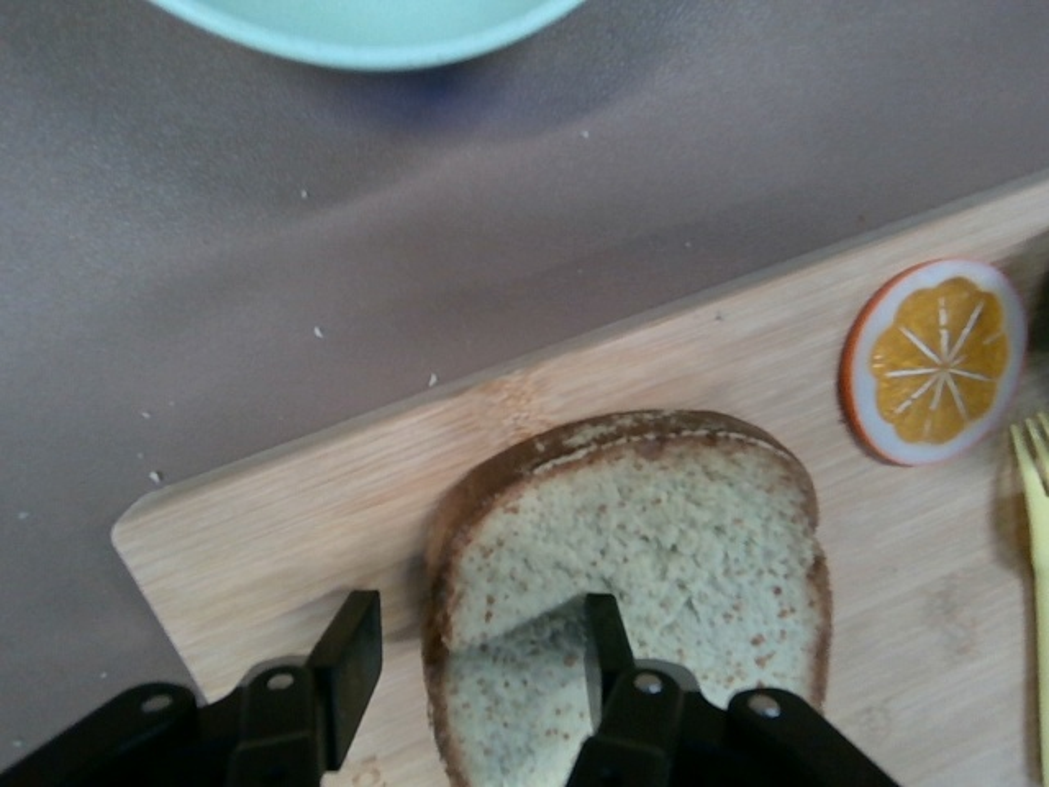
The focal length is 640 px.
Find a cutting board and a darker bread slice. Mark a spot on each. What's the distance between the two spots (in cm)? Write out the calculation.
Cutting board: at (246, 553), depth ≈ 15.4 cm
Darker bread slice: at (679, 512), depth ≈ 15.6 cm
Difference in the image plane ≈ 10.6 cm
Depth difference = 15.6 - 15.4 = 0.2 cm
Total distance = √(difference in the image plane² + depth difference²) = √(10.6² + 0.2²) = 10.6 cm
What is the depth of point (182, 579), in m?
0.152
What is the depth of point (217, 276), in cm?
15.0
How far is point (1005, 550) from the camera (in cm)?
20.2
